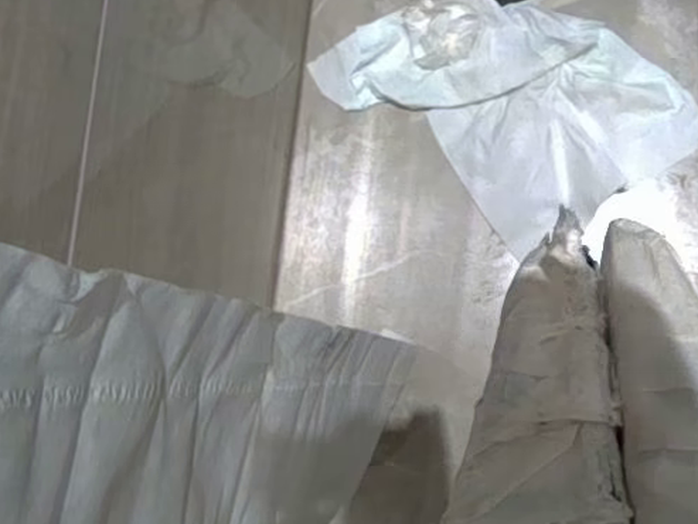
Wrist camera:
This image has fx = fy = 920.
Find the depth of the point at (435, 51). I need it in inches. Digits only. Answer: 25.4
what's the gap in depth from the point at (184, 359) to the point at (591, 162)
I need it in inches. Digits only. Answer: 15.8
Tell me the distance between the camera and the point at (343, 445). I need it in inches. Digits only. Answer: 17.0
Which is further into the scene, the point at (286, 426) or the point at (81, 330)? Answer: point at (286, 426)
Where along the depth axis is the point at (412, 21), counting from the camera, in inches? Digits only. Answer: 25.6
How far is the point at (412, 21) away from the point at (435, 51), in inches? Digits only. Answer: 1.0
